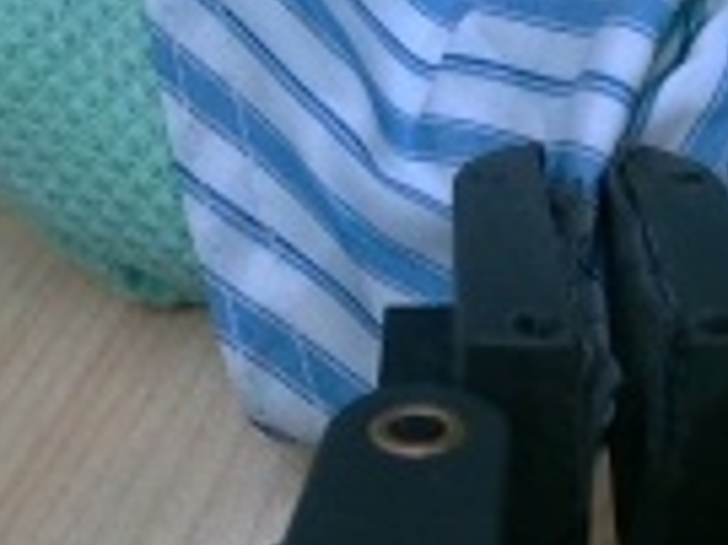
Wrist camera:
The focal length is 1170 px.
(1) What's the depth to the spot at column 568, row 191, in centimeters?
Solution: 9.8cm
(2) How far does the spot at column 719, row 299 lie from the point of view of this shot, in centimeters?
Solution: 7.6cm
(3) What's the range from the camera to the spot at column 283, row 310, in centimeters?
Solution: 10.4cm
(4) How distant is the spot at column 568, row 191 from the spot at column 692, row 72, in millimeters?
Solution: 16mm
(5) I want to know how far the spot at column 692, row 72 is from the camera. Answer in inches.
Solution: 3.9in
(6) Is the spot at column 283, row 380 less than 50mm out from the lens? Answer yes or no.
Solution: No
